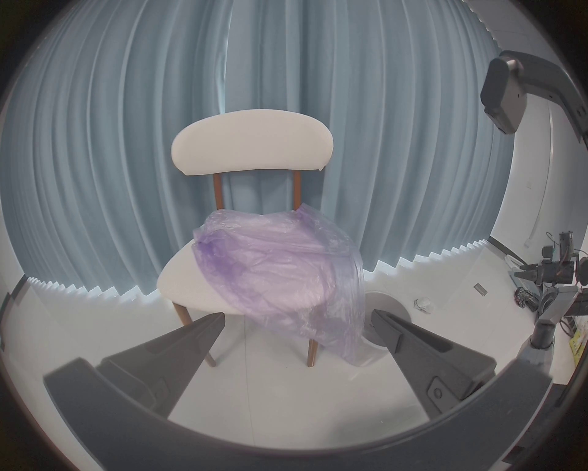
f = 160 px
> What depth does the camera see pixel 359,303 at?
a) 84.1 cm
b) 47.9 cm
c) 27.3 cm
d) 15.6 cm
c) 27.3 cm
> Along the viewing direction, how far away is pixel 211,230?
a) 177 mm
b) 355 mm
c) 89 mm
b) 355 mm
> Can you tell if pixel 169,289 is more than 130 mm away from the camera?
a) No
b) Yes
b) Yes
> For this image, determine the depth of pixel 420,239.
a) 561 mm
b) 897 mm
b) 897 mm
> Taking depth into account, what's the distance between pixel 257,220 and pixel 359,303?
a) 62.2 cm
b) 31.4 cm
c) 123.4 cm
b) 31.4 cm
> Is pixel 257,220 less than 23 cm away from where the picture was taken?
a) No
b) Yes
a) No
